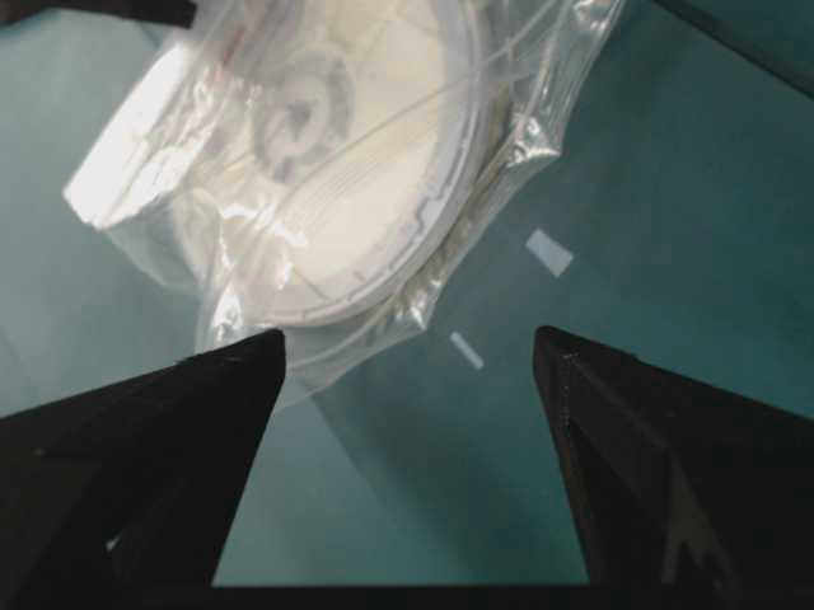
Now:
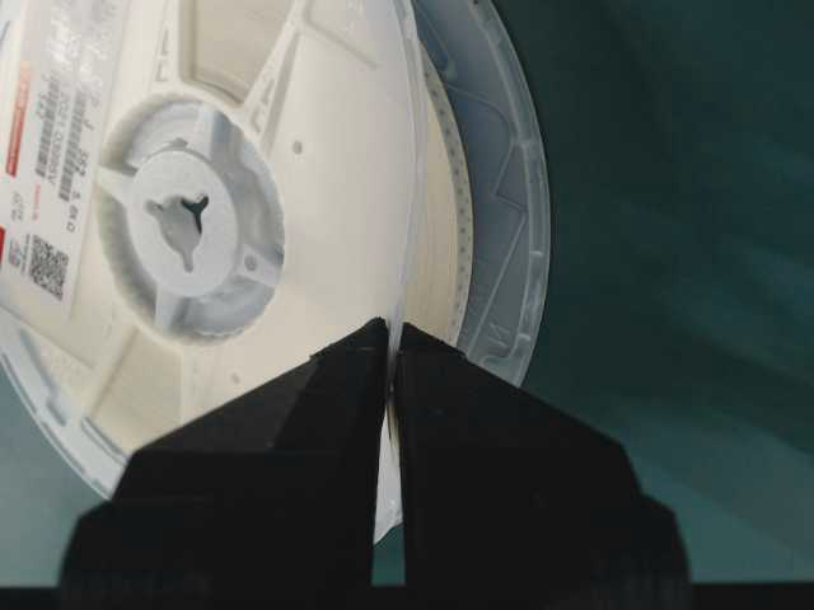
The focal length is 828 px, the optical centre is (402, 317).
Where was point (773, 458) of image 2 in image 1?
out of view
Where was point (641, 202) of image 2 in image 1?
out of view
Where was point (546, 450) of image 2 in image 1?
on the gripper
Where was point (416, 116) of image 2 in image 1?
out of view
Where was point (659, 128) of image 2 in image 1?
out of view
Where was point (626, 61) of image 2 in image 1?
out of view
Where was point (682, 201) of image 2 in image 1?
out of view
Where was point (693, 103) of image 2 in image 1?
out of view
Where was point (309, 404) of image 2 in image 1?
on the gripper
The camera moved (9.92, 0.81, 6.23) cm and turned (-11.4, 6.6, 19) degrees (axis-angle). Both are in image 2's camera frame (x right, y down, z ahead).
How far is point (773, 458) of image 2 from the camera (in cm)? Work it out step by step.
Same point in image 1: out of view, so can't triangulate
Depth ≈ 15.6 cm
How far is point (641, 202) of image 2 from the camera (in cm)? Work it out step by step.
Same point in image 1: out of view, so can't triangulate
Depth ≈ 15.6 cm
